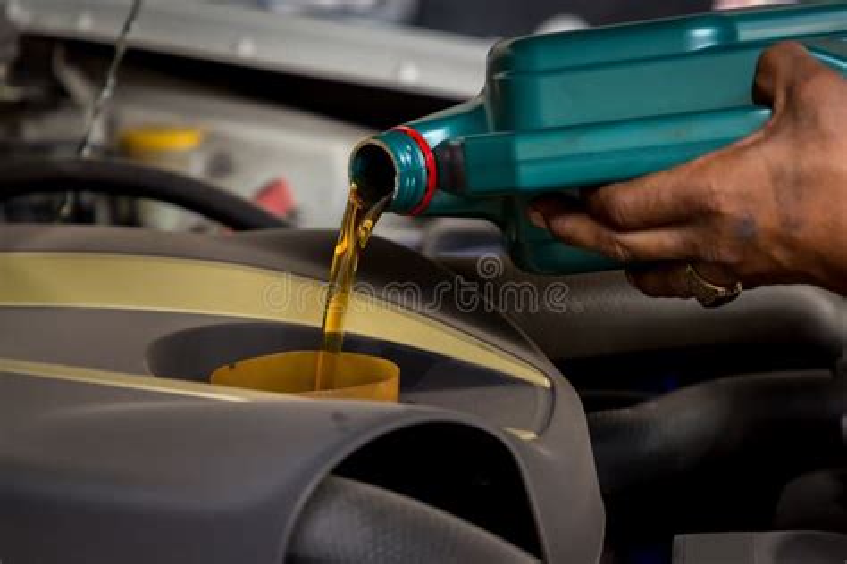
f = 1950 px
how far is the red bottle cap ring at <429, 168> from the bottle neck at <395, 170> in real life
[m] Leave out the unit. Answer: 0.016
2 m: is the red bottle cap ring at <429, 168> farther than that from the camera? Answer: no
depth of the bottle neck at <395, 170> relative to the spot at <195, 436>, how much more
[m] Leave out the unit. Answer: 0.133
What's the distance to the spot at <692, 227> from the camera position in m? Leave out the unit. Answer: 0.917
The spot at <142, 320>: less than 1.8 m from camera? Answer: yes
How far away does the spot at <561, 475> sit from the point where this was shot in m? Leave out the unit. Answer: 0.893
What is the distance between the spot at <195, 436> and the spot at <692, 227>, measured point to point in m? Leave out the unit. Answer: 0.265
